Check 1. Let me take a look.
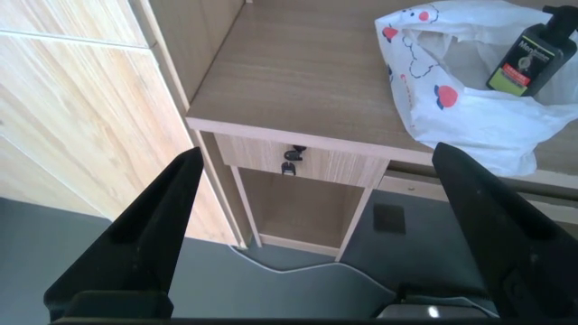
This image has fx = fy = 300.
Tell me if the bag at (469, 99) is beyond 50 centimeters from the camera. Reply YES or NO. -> NO
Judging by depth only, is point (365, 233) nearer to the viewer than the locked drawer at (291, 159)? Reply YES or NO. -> NO
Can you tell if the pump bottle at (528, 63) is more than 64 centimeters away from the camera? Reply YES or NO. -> NO
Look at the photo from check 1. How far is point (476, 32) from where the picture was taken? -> 48.5 centimeters
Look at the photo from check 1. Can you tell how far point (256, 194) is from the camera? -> 81.3 centimeters
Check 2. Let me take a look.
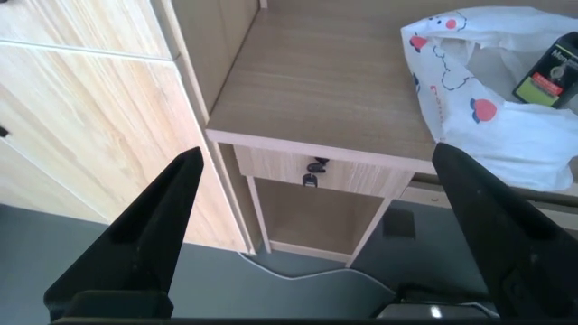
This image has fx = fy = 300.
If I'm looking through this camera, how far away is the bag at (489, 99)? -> 32.7 centimeters
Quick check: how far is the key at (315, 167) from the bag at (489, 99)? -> 23.2 centimeters
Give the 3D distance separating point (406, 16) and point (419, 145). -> 33.3 centimeters
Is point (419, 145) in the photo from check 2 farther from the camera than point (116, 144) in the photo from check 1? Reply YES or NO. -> NO
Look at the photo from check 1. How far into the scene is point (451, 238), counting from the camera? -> 107.6 centimeters
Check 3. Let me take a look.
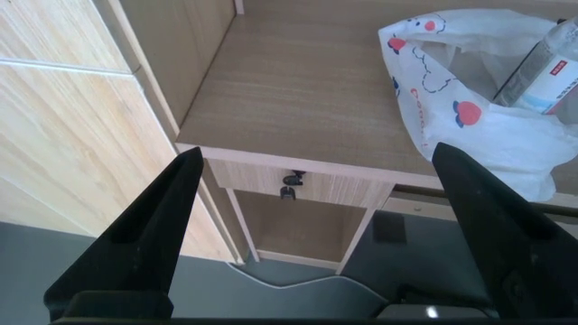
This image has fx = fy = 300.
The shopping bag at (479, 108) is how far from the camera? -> 30.2 centimeters
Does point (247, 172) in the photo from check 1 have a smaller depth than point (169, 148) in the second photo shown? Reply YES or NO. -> NO
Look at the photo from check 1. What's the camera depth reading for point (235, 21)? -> 57.6 centimeters
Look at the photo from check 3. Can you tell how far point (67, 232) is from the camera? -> 109.1 centimeters
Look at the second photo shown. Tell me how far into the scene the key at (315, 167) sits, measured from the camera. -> 45.2 centimeters
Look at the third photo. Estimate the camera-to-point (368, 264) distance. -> 101.8 centimeters
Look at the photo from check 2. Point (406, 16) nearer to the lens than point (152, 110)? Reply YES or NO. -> NO
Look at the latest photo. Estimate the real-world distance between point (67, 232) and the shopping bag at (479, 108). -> 131.9 centimeters
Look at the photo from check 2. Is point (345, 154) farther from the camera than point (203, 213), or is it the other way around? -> point (203, 213)
